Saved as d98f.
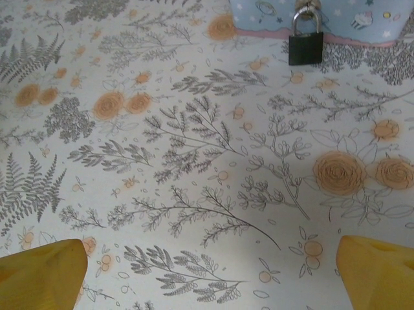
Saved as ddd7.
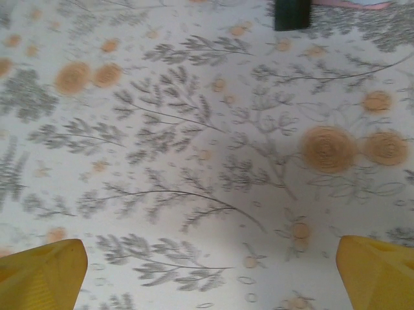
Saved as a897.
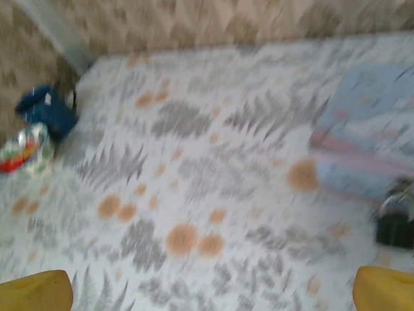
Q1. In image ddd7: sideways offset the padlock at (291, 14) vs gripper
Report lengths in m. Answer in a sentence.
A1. The lateral move that lines the hand up with the padlock at (291, 14) is 0.073 meters right.

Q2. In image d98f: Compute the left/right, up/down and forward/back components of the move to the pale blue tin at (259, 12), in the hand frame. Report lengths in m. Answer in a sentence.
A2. In the tool frame, the pale blue tin at (259, 12) is offset from the fingertips by 0.053 meters right, 0.096 meters up and 0.230 meters forward.

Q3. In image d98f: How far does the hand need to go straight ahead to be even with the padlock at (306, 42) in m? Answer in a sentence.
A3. The forward offset of the padlock at (306, 42) from the gripper's fingertips along the tool axis is 0.197 meters.

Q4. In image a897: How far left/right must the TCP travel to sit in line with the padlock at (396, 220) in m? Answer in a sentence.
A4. The lateral offset of the padlock at (396, 220) from the gripper fingertips is 0.169 meters right.

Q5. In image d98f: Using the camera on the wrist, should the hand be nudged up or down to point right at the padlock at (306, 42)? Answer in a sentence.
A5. Per the wrist feed, pointing the jaws at the padlock at (306, 42) needs a move up.

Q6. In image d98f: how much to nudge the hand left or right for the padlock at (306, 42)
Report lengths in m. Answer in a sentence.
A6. The left/right displacement of the padlock at (306, 42) relative to the tool tip is 0.095 meters right.

